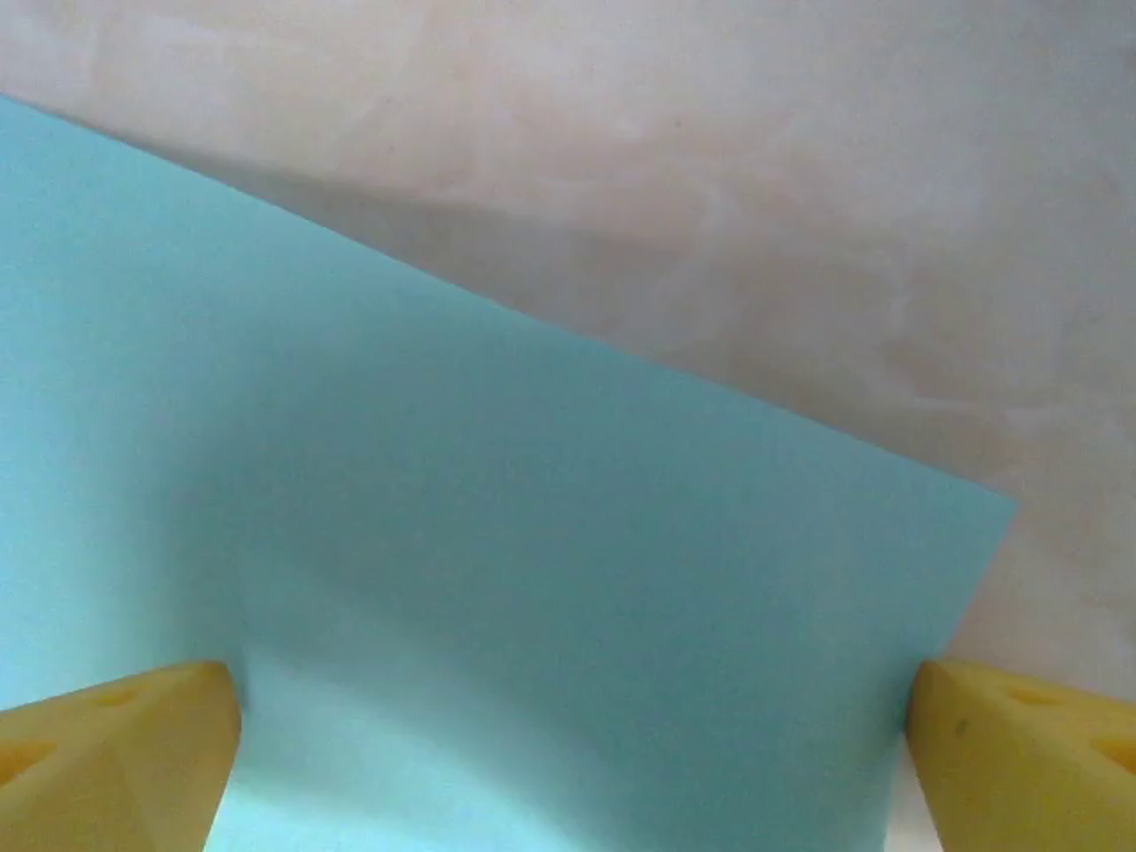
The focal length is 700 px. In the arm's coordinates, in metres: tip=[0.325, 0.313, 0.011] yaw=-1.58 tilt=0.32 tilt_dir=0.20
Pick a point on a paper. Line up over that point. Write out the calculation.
Paper: pixel (535, 568)
Where the gripper would land: (573, 692)
Offset right in the image ≈ -0.005 m
Offset up in the image ≈ 0.017 m
Image right, in the arm's axes = (cos(yaw), sin(yaw)) = (cos(-1.58), sin(-1.58)) = (-0.009, -1.000)
Image up, in the arm's axes = (-sin(yaw), cos(yaw)) = (1.000, -0.009)
Move = offset right × image right + offset up × image up = -0.005 × (-0.009, -1.000) + 0.017 × (1.000, -0.009) = (0.017, 0.005) m
New position = tip + move = (0.325, 0.313) + (0.017, 0.005) = (0.342, 0.318) m
Length of the move = √(0.017² + 0.005²) = 0.018 m
Lined up before the move (within 0.02 m)? 0.018 < 0.02, so yes
